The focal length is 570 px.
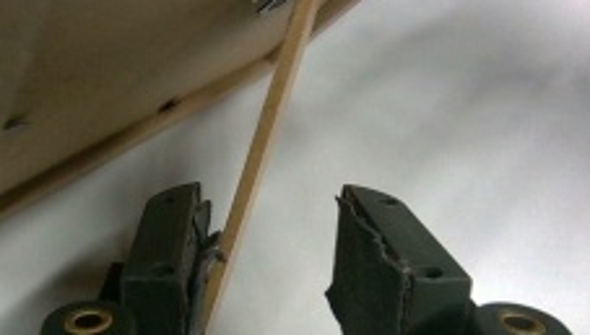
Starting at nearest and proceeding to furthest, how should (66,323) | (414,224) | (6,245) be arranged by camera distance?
(66,323) < (414,224) < (6,245)

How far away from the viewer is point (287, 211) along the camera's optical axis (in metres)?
0.162

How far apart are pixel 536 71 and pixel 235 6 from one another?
0.182 metres

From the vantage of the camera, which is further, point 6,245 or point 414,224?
point 6,245

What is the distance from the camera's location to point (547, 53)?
252mm

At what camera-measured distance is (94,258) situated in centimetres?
13.4

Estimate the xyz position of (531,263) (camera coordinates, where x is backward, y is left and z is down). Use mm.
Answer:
(-182, -72, 30)

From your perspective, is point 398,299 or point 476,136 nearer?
point 398,299

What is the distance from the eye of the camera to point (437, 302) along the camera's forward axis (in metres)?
0.075

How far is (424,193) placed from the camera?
18.4 centimetres

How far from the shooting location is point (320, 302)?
149mm

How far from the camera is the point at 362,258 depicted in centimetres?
9.1

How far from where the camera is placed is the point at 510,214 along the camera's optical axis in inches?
7.54

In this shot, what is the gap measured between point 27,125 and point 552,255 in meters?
0.161

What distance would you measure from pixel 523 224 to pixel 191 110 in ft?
0.367

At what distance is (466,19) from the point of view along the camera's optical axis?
0.812ft

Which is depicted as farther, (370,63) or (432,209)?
(370,63)

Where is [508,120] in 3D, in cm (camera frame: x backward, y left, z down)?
(-21.8, -7.6, -1.6)

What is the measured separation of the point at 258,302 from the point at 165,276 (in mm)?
73

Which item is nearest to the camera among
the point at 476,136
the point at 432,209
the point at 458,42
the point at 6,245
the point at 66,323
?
the point at 66,323

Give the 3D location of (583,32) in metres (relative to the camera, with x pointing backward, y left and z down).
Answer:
(-0.271, -0.124, -0.058)

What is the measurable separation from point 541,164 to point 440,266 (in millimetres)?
149

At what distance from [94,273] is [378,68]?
0.414 ft
